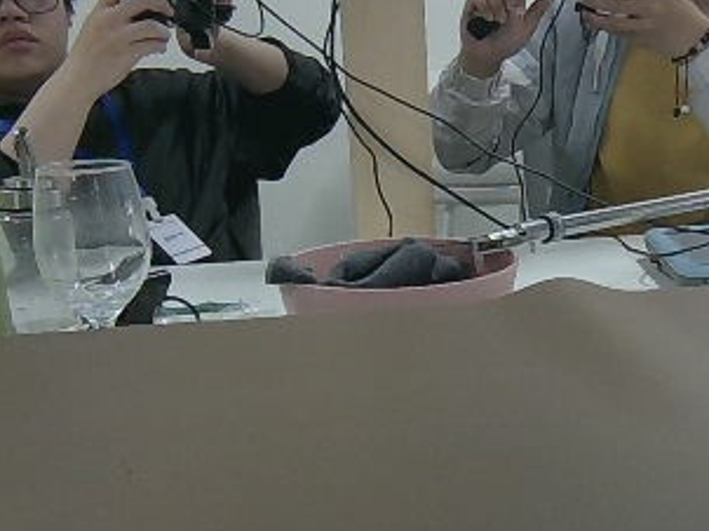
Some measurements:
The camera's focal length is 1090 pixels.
* **lens-to-spot at pixel x=3, y=468 distance:** 19 in
* **the spot at pixel x=353, y=520 distance from viewpoint:** 16 in
* **estimated depth of the spot at pixel x=677, y=475:** 17 in
* **sensor-to-spot at pixel x=245, y=405 distance:** 22 in
* **lens-to-spot at pixel x=99, y=217 distance:** 31 in
